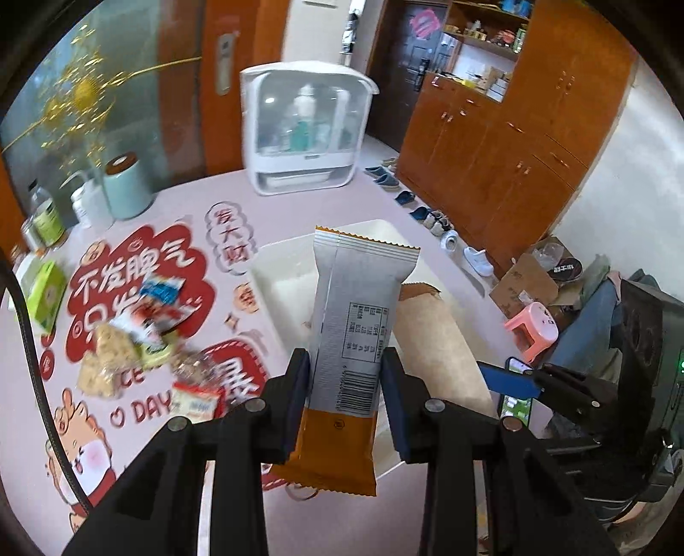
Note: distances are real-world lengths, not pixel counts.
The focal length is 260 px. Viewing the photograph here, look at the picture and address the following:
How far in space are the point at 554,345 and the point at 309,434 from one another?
1522mm

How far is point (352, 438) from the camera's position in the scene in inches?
4.23

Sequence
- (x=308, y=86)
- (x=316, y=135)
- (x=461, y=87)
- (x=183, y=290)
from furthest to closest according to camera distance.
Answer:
(x=461, y=87)
(x=316, y=135)
(x=308, y=86)
(x=183, y=290)

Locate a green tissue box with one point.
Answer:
(43, 291)

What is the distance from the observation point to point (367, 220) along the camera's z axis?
1.856 ft

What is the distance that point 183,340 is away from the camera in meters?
0.33

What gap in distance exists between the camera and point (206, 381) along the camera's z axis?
0.29 m

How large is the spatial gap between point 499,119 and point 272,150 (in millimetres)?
1590

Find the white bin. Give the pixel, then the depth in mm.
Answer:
[274, 270], 388 mm

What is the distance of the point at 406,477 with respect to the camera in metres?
0.27

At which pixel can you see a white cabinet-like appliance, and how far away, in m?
(304, 133), 0.490 m

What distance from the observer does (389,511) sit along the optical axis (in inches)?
9.47

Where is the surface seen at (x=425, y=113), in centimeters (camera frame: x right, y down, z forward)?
(67.5, -139.7, 167.1)

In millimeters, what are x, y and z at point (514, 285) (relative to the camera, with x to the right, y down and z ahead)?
(1071, -30, 1362)

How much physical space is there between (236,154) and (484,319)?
0.71 metres

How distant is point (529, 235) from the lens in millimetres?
1351

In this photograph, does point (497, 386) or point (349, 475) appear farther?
point (497, 386)

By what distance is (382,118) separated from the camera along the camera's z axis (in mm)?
2657

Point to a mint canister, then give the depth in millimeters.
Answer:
(126, 188), 397 millimeters

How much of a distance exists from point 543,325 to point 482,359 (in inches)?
45.90
